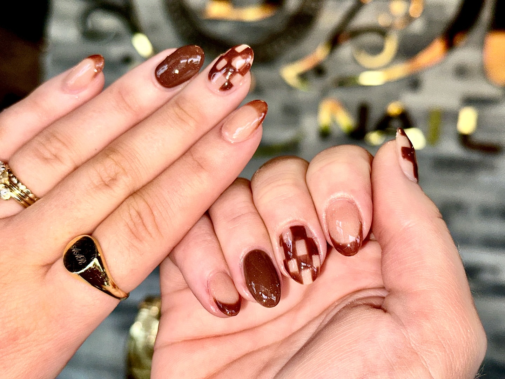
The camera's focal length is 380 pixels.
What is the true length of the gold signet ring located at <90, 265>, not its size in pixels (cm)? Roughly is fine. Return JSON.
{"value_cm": 2}
